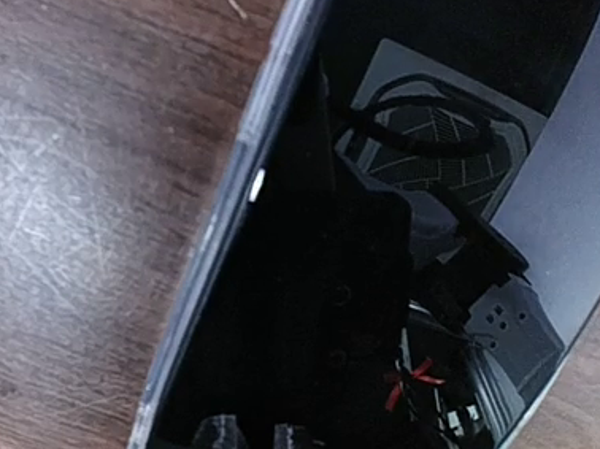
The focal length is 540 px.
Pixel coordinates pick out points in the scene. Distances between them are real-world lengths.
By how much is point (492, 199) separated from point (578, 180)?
0.069 feet

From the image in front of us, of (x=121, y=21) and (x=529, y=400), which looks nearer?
(x=121, y=21)

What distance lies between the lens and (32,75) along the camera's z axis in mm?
82

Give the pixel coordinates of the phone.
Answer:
(494,27)

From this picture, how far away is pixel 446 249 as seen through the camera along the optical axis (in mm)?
98

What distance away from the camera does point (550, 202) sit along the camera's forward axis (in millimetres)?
101

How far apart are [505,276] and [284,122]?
53 mm

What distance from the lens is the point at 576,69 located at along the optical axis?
9.3 centimetres

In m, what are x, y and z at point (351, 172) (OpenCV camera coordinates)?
(0.009, -0.009, 0.092)

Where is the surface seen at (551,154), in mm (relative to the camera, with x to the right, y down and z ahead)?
(50, -13, 98)

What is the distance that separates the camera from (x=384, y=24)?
0.285 ft

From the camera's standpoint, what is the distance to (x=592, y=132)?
0.098 metres

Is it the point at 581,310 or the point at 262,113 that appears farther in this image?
the point at 581,310

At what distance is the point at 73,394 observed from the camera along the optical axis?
102mm

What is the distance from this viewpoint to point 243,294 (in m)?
0.094

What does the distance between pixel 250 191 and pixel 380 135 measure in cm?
2.4

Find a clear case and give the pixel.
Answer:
(430, 154)
